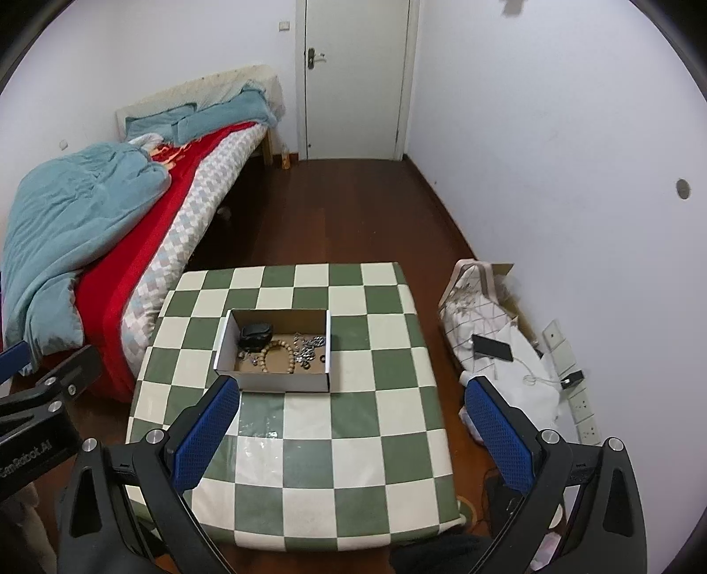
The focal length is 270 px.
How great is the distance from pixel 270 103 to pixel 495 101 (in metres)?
1.64

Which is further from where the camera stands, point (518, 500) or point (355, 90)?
point (355, 90)

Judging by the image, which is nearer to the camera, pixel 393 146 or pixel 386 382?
pixel 386 382

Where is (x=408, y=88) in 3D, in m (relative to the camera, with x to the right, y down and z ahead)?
(0.460, -1.747, 1.715)

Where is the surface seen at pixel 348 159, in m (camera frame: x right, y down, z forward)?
(-0.032, -1.265, 2.234)

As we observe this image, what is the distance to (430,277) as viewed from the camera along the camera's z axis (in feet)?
4.24

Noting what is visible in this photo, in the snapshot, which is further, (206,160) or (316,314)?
(206,160)

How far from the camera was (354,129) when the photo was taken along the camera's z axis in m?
2.01

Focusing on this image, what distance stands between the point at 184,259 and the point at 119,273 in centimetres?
21.3

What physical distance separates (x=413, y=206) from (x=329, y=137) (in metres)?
1.05

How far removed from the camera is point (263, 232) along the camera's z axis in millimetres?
1458

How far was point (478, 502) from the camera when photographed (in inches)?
24.33

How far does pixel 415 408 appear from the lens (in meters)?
0.42

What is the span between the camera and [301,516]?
0.30m

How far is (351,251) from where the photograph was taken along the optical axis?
137.4 centimetres

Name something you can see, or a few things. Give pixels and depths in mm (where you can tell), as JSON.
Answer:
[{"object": "open box", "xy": [274, 387], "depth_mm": 412}, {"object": "dark pouch", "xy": [254, 334], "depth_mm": 443}, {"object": "bead bracelet", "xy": [278, 353]}]

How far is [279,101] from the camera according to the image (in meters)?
1.71

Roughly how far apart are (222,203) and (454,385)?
1.78m
